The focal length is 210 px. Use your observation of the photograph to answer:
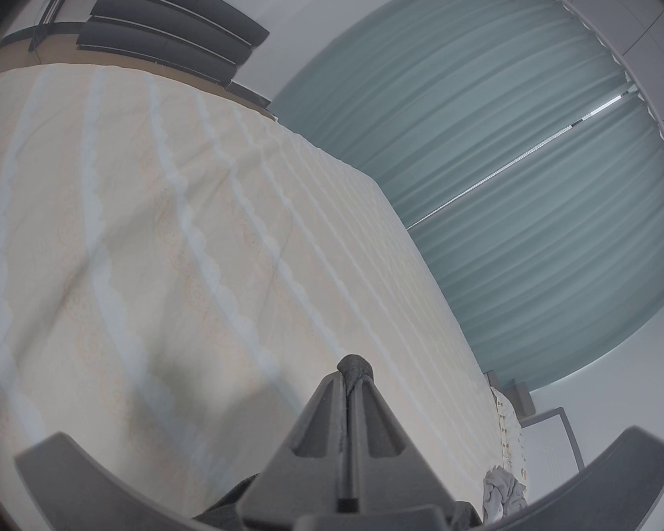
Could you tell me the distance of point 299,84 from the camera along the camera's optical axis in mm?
1446

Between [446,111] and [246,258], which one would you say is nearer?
[246,258]

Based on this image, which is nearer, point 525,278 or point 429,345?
point 429,345

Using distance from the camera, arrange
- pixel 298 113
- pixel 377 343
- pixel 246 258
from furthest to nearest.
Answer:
1. pixel 298 113
2. pixel 377 343
3. pixel 246 258

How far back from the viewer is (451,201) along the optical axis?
3.782 ft

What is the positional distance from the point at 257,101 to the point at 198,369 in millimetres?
2205

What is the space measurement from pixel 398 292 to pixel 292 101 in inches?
75.14

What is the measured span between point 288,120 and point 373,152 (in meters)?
0.86

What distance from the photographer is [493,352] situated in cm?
118.7

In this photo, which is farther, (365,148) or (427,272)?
(365,148)

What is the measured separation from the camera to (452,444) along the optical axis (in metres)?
0.28

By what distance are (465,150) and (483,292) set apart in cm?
93.4

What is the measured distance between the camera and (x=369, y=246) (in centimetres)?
44.4

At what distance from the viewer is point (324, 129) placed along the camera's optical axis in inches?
56.99

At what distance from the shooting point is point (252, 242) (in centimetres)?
19.6

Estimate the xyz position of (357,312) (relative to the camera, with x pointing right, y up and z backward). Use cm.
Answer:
(3.5, -6.5, -27.8)

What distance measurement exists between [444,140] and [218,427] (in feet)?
5.08

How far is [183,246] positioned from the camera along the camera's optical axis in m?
0.14

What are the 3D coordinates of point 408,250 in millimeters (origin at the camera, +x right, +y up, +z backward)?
(308, 63, -802)

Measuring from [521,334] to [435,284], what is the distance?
915mm

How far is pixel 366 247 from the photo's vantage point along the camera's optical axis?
430 millimetres

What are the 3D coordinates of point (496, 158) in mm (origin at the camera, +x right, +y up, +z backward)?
(998, 667, -955)

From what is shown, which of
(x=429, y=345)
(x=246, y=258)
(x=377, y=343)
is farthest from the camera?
(x=429, y=345)
